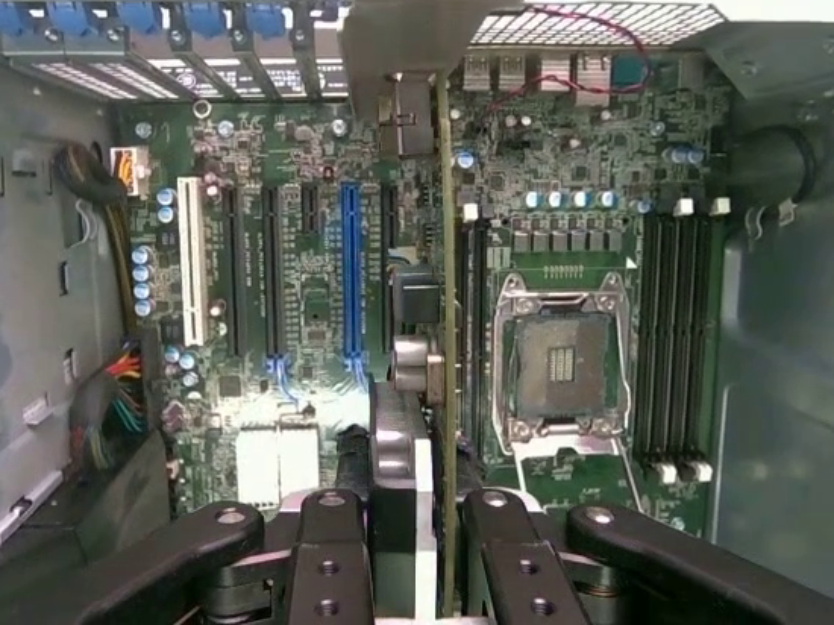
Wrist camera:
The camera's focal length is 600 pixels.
Checking: how far is the motherboard at 279,229 from my camera right now?
1) 14 cm
2) 31 cm
Answer:
2
Checking: how far is the green circuit board at 270,166 from my camera right now?
1) 102 cm
2) 17 cm
3) 56 cm
4) 31 cm
Answer:
4
Checking: how far is the CPU socket from my camera right now?
1) 33 cm
2) 62 cm
3) 119 cm
Answer:
1
How wide is the CPU socket where the fingers would close on it?
1) 16 cm
2) 70 cm
3) 33 cm
4) 7 cm
Answer:
4
